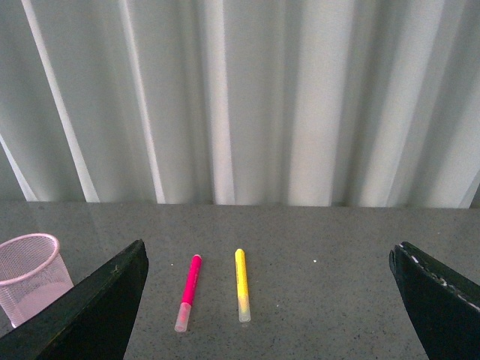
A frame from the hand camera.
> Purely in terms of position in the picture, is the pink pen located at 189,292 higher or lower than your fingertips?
The pink pen located at 189,292 is lower in the picture.
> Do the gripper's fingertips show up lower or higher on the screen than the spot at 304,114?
In the camera image, the gripper's fingertips appear lower than the spot at 304,114.
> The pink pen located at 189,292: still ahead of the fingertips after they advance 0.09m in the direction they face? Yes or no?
Yes.
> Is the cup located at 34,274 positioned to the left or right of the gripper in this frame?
From what I can see, left.
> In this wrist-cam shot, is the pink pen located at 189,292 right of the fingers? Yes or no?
No.
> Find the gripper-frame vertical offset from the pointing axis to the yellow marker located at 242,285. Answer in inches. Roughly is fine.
The gripper should go 11in down.
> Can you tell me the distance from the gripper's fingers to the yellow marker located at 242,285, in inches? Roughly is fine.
Distance is 14in.
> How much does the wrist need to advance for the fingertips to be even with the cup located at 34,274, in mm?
Something like 159mm.
